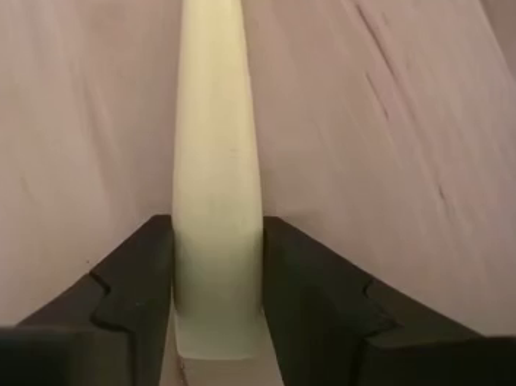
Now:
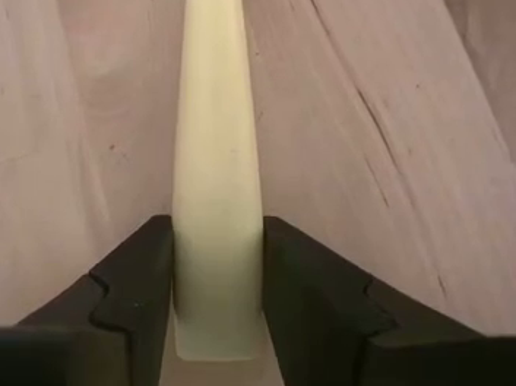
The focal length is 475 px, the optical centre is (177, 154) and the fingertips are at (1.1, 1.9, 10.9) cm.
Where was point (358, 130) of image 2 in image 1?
[358, 47]
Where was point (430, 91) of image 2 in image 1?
[428, 5]
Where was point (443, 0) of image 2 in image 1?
out of view
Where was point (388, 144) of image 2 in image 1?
[387, 58]
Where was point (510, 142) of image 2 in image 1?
[507, 51]
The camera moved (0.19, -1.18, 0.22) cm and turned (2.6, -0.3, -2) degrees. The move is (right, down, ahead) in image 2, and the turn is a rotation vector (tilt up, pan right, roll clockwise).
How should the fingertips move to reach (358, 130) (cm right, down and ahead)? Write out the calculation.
Match in image 1: (358, 47)
Lens distortion: small
Corrected for the turn = (358, 47) rotated by (-2.6, 0.3, 2) degrees = (362, 76)
Shift in y = 76 - 130 = -54 px
Pixels from centre = 76 - 154 = -78 px
Depth = (focal length * move down - pixels from centre * move ahead) / shift = (475 * (-1.18) - (-78) * 0.22) / (-54) = (-560.5 - (-17.16)) / (-54) = -543.34 / (-54) = 10.1 cm
Right of the camera = (x - centre x) * depth / focal length = (358 - 177) * 10.1 / 475 = 3.8 cm
Down from the camera = (y - centre y) * depth / focal length = (130 - 154) * 10.1 / 475 = -0.5 cm
Offset = (right, down, depth) - fingertips = (3.8, -0.5, 10.1) - (1.1, 1.9, 10.9) = (2.7, -2.4, -0.8) cm
Would the fingertips close on that exact spot? no
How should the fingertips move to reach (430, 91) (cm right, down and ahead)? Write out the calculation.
Match in image 1: (428, 5)
Lens distortion: small
Corrected for the turn = (428, 5) rotated by (-2.6, 0.3, 2) degrees = (433, 37)
Shift in y = 37 - 91 = -54 px
Pixels from centre = 37 - 154 = -117 px
Depth = (focal length * move down - pixels from centre * move ahead) / shift = (475 * (-1.18) - (-117) * 0.22) / (-54) = (-560.5 - (-25.74)) / (-54) = -534.76 / (-54) = 9.9 cm
Right of the camera = (x - centre x) * depth / focal length = (430 - 177) * 9.9 / 475 = 5.3 cm
Down from the camera = (y - centre y) * depth / focal length = (91 - 154) * 9.9 / 475 = -1.3 cm
Offset = (right, down, depth) - fingertips = (5.3, -1.3, 9.9) - (1.1, 1.9, 10.9) = (4.2, -3.2, -1.0) cm
Would the fingertips close on that exact spot? no
